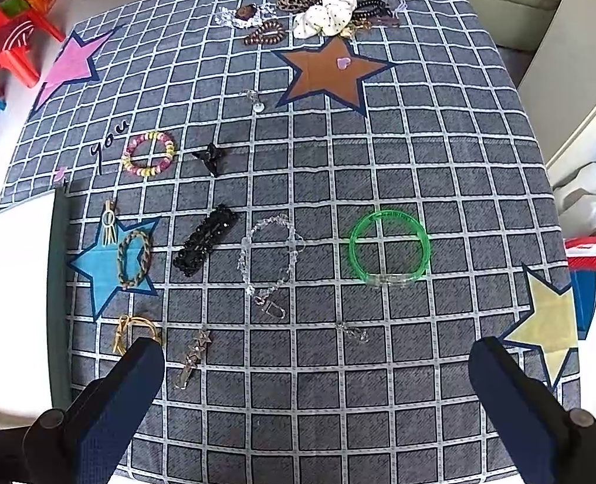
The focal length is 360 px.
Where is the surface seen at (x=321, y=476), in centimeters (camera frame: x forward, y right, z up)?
(27.0, 1.9, -20.7)

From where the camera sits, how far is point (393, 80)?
0.40m

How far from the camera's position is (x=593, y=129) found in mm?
546

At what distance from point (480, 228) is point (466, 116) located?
0.459ft

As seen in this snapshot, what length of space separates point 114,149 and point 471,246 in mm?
434

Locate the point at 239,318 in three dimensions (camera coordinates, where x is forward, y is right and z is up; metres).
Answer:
(0.328, -0.054, -0.071)

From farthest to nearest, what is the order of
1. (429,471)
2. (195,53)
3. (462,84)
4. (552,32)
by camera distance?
(552,32)
(195,53)
(462,84)
(429,471)

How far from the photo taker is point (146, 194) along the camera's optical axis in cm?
38.4

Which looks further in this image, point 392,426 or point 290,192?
point 290,192

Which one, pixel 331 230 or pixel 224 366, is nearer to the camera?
pixel 224 366

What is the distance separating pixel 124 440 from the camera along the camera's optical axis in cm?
8.2

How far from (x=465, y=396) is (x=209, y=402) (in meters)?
0.23

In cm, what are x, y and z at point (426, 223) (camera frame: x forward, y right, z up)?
(33.4, 12.4, 1.8)

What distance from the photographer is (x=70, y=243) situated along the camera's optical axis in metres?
0.38

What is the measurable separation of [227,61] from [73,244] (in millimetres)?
308

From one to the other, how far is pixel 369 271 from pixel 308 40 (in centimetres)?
31.9

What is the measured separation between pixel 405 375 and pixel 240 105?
0.34 metres

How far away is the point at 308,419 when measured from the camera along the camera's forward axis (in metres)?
0.29

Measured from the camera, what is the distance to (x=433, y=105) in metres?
0.38

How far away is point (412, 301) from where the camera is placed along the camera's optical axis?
313 millimetres

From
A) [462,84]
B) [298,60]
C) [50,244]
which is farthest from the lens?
[298,60]

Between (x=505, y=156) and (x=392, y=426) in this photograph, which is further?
(x=505, y=156)

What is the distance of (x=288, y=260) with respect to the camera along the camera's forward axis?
0.34 metres
